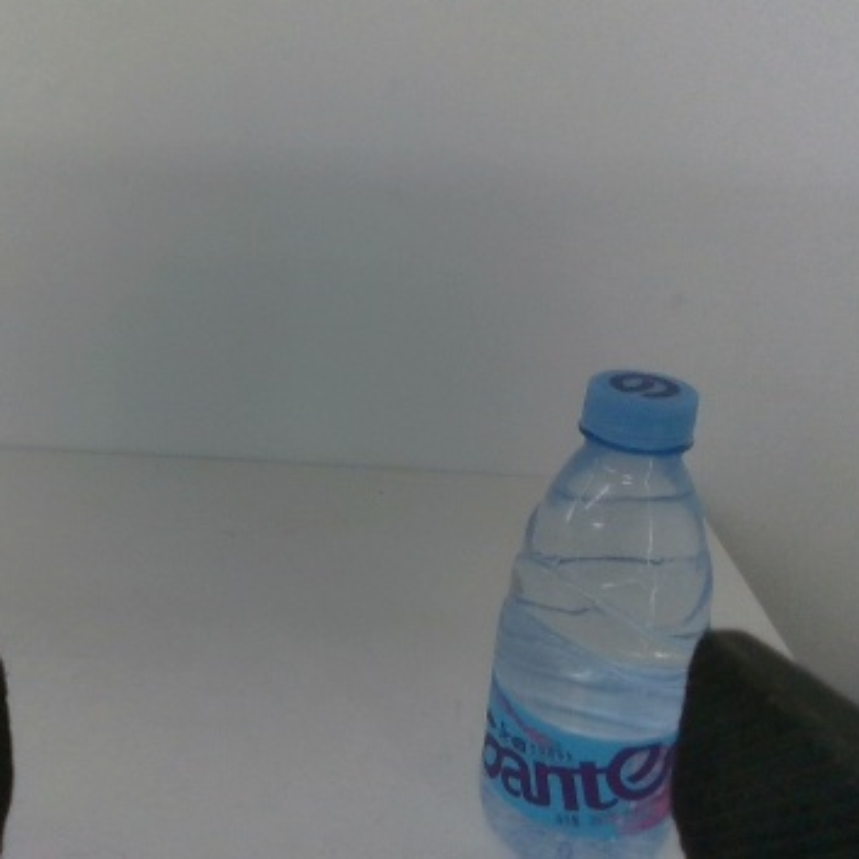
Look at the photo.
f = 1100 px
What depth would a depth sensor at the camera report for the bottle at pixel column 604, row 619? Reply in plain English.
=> It's roughly 326 millimeters from the lens.
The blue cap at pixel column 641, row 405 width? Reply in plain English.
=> 30 millimeters, roughly.
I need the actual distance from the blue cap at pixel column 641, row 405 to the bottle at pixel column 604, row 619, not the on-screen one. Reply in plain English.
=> That's roughly 65 millimeters.
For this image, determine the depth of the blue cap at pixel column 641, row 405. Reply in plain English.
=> Roughly 310 millimeters from the viewpoint.
